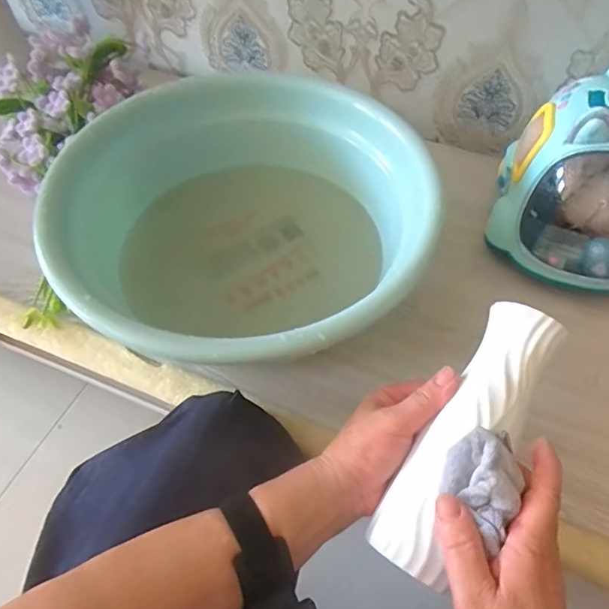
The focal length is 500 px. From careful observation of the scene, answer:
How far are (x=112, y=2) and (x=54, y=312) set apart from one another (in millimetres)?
559

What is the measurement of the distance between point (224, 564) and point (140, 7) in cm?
81.5

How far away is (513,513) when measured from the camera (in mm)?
300

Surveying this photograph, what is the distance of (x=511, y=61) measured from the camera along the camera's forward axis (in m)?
0.62

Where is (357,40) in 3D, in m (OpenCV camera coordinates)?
(0.071, -0.359, 0.677)

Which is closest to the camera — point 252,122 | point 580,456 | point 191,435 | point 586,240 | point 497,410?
point 497,410

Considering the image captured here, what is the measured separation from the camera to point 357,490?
1.143 ft

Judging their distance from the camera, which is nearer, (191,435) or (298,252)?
(191,435)

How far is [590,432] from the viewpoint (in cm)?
46.5

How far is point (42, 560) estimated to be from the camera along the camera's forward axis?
356 millimetres

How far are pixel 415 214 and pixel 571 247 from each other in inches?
7.07

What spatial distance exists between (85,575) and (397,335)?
0.35 metres

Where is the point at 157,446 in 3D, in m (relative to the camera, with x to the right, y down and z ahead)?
(-0.113, 0.109, 0.382)

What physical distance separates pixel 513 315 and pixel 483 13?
0.42 m

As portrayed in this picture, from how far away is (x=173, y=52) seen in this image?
0.81 metres

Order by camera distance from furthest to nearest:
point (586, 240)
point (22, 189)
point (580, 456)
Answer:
point (22, 189), point (586, 240), point (580, 456)

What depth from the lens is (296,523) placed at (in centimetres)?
33.5

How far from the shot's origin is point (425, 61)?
66.4 centimetres

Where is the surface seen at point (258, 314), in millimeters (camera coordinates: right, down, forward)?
(-48, 10, 522)

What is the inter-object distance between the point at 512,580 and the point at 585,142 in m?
0.39

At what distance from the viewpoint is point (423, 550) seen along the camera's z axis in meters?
0.31

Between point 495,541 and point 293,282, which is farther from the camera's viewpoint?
point 293,282
